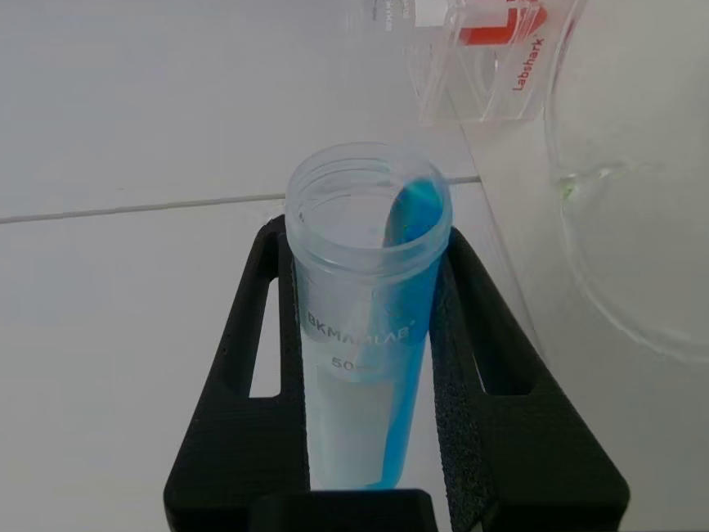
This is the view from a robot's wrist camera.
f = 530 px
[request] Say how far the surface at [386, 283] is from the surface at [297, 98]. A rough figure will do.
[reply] 15 inches
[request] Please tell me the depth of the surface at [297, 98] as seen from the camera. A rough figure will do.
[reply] 18 inches
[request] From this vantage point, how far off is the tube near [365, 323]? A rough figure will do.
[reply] 4 inches
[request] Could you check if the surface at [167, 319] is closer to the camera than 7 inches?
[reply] no
